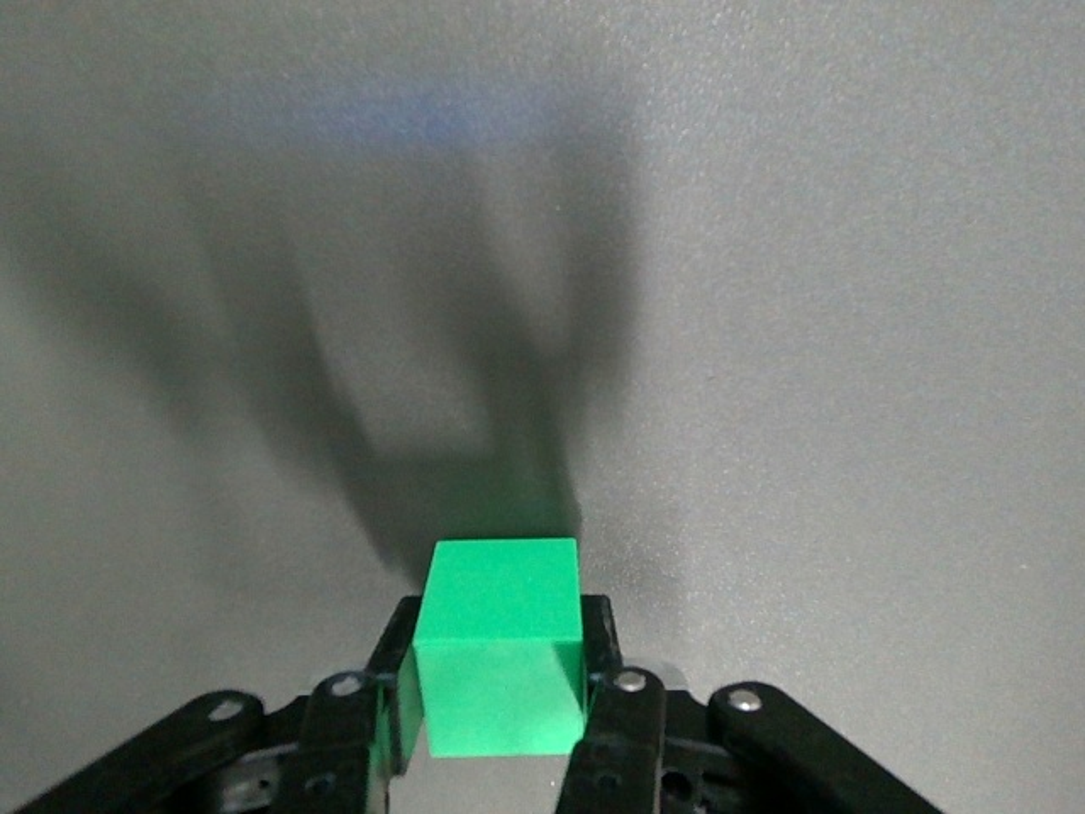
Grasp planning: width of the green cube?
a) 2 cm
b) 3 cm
b
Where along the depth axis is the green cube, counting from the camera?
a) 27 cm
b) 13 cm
b
